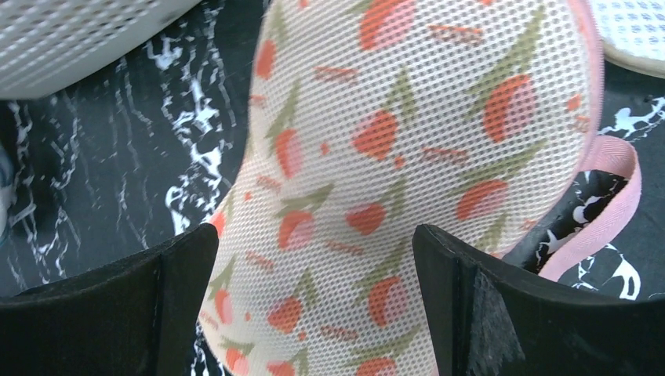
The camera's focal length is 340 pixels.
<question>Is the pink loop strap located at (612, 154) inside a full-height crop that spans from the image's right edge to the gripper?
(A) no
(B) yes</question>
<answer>B</answer>
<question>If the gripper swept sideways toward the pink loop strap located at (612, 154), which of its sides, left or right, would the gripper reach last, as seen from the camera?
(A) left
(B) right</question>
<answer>B</answer>
